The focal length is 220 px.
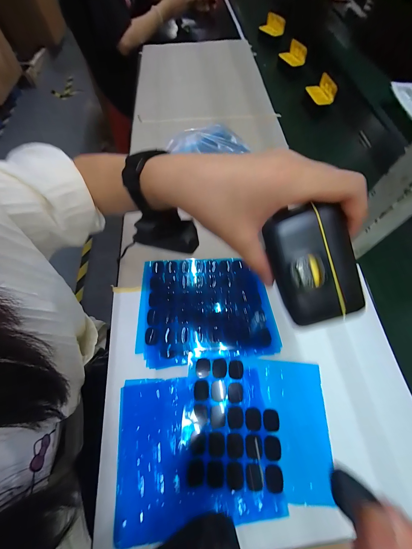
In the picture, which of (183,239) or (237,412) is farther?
(237,412)

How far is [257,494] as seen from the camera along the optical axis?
0.246 metres

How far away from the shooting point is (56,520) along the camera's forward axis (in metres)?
0.183

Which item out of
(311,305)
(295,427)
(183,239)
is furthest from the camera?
(295,427)

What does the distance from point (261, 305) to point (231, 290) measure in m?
0.051

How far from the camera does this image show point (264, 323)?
1.076 ft

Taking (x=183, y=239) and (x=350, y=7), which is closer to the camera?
(x=183, y=239)

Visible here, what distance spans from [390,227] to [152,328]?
351mm

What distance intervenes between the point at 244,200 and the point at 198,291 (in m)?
0.235

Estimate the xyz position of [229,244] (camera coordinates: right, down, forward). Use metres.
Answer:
(0.016, -0.021, 0.153)

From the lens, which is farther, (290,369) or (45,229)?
(290,369)

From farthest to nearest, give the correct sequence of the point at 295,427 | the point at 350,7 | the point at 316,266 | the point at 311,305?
the point at 350,7, the point at 295,427, the point at 311,305, the point at 316,266

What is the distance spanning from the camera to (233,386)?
0.969 feet

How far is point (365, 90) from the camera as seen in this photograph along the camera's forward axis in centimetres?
92.2

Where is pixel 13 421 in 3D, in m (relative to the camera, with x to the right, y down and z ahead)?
(-0.139, 0.106, 0.160)

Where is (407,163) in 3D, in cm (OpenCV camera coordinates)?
(21.0, -11.5, 23.0)

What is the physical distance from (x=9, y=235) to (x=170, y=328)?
0.211 metres

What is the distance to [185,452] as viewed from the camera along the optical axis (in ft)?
0.860

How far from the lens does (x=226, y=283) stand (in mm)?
355

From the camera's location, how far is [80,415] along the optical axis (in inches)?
13.58

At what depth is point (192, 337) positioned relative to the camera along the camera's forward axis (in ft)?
1.046

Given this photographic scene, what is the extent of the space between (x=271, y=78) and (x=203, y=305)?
0.962 m

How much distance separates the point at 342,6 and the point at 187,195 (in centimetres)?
138.6
